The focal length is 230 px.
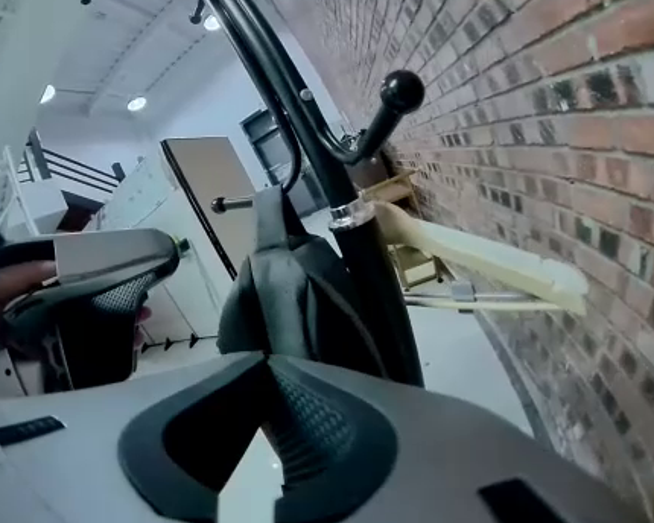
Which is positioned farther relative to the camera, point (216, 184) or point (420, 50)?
point (216, 184)

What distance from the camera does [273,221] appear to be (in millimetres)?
192

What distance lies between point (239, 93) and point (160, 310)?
473.0 cm

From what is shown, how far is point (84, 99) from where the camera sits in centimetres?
248.9

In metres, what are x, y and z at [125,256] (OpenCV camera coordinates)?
(-0.100, -0.001, 0.088)

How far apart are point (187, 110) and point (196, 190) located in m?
4.78

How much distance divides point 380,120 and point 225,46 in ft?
20.36

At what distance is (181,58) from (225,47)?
1.24m

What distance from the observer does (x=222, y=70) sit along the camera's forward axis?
149.07 inches

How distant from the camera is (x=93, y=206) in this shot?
2.42 metres

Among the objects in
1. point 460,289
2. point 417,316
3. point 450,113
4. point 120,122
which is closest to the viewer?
point 460,289

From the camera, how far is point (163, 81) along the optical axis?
380.4 centimetres

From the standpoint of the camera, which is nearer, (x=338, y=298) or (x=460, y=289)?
(x=338, y=298)

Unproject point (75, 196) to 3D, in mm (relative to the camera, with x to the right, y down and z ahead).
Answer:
(-3843, -965, 2156)

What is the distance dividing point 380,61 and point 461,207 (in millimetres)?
721

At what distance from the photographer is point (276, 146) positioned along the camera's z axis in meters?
4.54

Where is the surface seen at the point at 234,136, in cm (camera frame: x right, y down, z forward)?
(-197.9, -283.9, 442.4)

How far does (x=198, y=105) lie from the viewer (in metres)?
4.11

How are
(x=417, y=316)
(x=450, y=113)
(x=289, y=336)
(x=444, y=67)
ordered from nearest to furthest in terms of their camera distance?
(x=289, y=336) < (x=444, y=67) < (x=450, y=113) < (x=417, y=316)

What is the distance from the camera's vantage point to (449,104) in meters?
0.57

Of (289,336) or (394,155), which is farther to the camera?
(394,155)

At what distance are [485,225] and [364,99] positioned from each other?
4.706ft

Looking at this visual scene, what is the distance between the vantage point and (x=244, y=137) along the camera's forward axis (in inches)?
174.46
